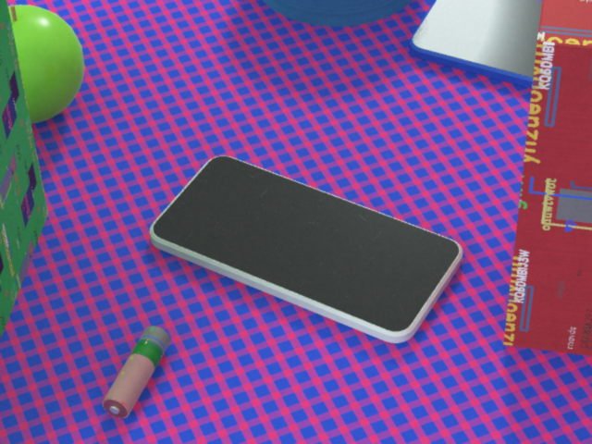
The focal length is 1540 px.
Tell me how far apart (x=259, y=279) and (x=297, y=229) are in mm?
41

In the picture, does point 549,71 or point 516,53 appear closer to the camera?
point 549,71

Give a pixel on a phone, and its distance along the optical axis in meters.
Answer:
(309,248), 0.817 meters

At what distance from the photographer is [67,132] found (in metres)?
0.90

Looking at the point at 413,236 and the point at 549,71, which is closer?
the point at 549,71

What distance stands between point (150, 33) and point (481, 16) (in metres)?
0.21

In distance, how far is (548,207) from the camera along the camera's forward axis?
704 millimetres

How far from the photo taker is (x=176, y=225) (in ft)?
2.73

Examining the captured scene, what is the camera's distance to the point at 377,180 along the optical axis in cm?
86.4

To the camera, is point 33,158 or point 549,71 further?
point 33,158

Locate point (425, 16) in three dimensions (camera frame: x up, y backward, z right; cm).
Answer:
(12.9, -95.9, 8.1)

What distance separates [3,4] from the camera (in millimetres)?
742

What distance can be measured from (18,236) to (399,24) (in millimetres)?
297

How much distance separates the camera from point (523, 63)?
3.025ft

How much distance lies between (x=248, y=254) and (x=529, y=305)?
0.15 meters

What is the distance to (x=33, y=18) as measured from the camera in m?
0.87

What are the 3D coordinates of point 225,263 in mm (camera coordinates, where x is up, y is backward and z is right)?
(-22, -811, -37)

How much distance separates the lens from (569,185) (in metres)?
0.69
